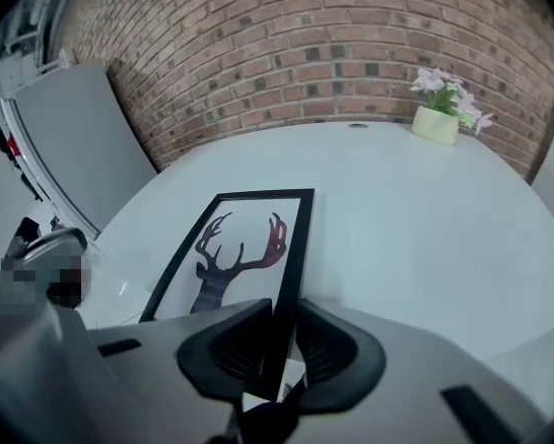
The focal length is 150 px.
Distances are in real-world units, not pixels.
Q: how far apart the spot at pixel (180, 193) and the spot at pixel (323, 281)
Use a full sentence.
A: As the crow flies, the spot at pixel (180, 193) to the spot at pixel (323, 281) is 35.3 cm.
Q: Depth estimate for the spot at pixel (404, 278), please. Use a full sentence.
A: From the viewpoint of this photo, the spot at pixel (404, 278) is 10.3 cm away.
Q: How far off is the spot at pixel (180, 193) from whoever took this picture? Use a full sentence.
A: The estimated depth of the spot at pixel (180, 193) from the camera is 32.2 cm.
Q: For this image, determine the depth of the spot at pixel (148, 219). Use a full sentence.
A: The photo places the spot at pixel (148, 219) at a depth of 28.2 cm.
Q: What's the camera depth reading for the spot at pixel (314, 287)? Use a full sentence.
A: The spot at pixel (314, 287) lies at roughly 12.1 cm from the camera.
